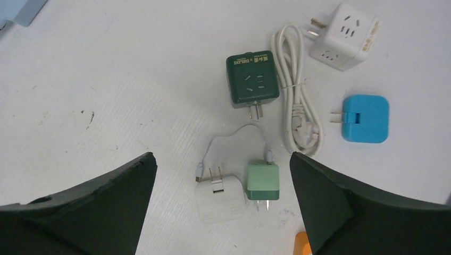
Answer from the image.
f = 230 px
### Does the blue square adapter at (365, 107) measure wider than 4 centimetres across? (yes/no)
Yes

